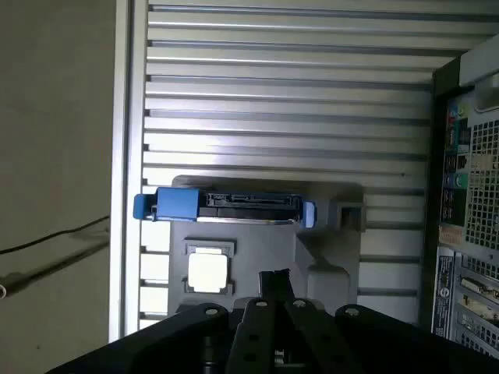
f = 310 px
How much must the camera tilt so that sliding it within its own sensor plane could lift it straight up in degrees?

89

